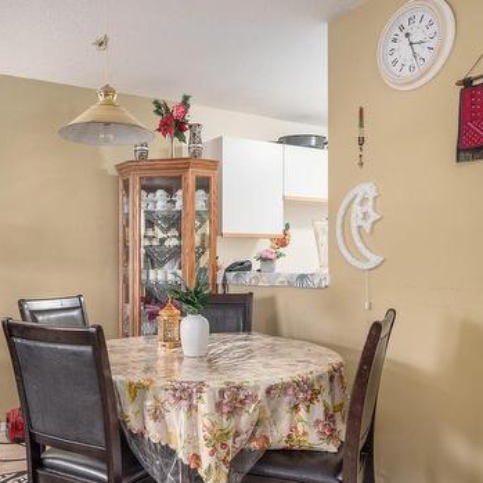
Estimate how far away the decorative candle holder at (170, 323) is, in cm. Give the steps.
Opposite edges: (169, 298), (168, 348)
Actual size ≈ 21.9 cm
Size in the image = sqrt((169 - 168)^2 + (348 - 298)^2) = 50 px
Focal length ≈ 540 px
Depth = focal length * actual size / size in the image = 540 * 21.9 / 50 = 236.5 cm
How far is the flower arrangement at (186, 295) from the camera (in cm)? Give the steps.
Opposite edges: (169, 294), (209, 294)
Actual size ≈ 16.7 cm
Size in the image = 209 - 169 = 40 px
Depth = focal length * actual size / size in the image = 540 * 16.7 / 40 = 225.4 cm
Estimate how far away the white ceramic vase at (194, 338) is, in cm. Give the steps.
Opposite edges: (194, 314), (194, 357)
Actual size ≈ 17.5 cm
Size in the image = 357 - 314 = 43 px
Depth = focal length * actual size / size in the image = 540 * 17.5 / 43 = 219.8 cm
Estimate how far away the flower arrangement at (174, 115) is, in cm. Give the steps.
Opposite edges: (184, 94), (184, 142)
Actual size ≈ 33.7 cm
Size in the image = 142 - 94 = 48 px
Depth = focal length * actual size / size in the image = 540 * 33.7 / 48 = 379.1 cm
